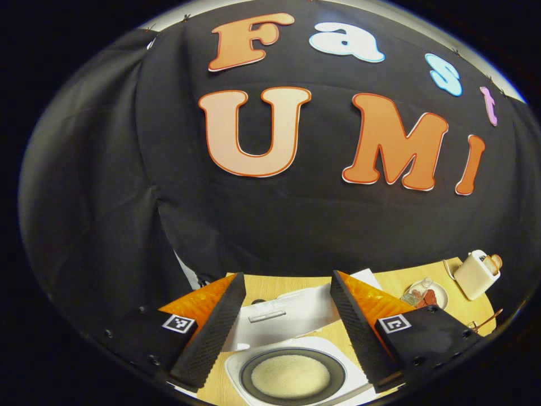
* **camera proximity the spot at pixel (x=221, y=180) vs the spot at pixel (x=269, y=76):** the spot at pixel (x=269, y=76)
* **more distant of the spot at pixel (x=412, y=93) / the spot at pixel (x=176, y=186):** the spot at pixel (x=176, y=186)
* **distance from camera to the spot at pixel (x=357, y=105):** 377 mm
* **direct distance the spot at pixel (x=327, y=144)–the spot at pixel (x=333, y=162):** 60 mm
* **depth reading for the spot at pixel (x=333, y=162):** 480 mm
